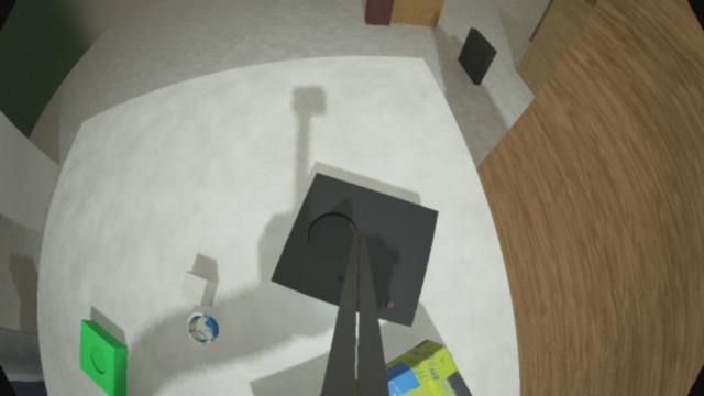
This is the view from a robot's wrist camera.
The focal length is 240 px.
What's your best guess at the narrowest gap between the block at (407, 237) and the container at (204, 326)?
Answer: about 8 cm
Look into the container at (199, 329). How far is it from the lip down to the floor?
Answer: about 1 cm
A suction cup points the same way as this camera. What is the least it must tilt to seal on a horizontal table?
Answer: about 25 deg
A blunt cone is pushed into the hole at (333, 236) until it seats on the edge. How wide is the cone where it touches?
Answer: about 4 cm
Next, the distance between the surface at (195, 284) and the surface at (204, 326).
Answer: about 5 cm
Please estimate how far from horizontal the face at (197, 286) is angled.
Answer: about 1 deg
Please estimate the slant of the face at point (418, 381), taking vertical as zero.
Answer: about 90 deg
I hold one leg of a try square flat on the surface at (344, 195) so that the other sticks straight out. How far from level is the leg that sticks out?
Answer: about 90 deg
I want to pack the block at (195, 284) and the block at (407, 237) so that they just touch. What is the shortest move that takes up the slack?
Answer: about 6 cm
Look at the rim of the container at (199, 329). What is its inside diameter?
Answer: about 3 cm
